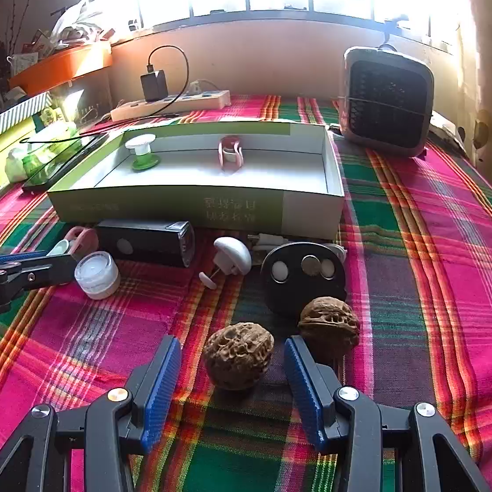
Query: I'd like to know the width of the walnut at column 237, row 353. Report lengths in m. Reply in plain English.
Result: Maybe 0.028m.
Query: I'm wondering how far the cardboard box at column 189, row 176 is from the walnut at column 237, row 353. Report lengths in m. Reply in plain English.
Result: Straight line: 0.195m.
Query: Which is nearer to the camera, would you say: the cardboard box at column 189, row 176 or the walnut at column 237, row 353? Reply in plain English.
Result: Looks like the walnut.
Query: Can you tell how far the small heater at column 389, row 89 is from the camera in m? Reply in plain English.
Result: I'd say 0.209m.
